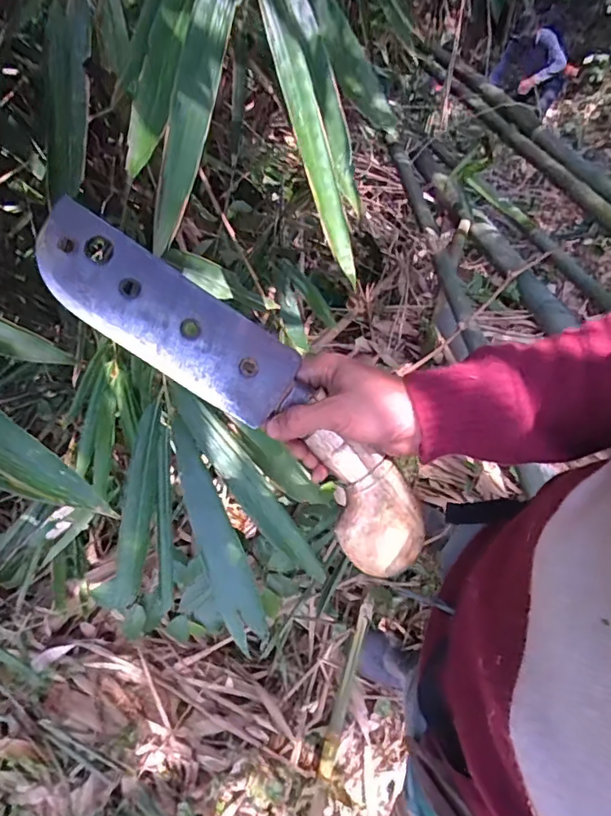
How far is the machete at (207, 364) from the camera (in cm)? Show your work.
Edges: (48, 215), (422, 547)
Physical size ≈ 38.7 cm
Size in pixels = √((422 - 48)² + (547 - 215)²) = 500 px
Focal length ≈ 550 px
Depth = focal length × physical size / size in pixels = 550 × 38.7 / 500 = 42.6 cm
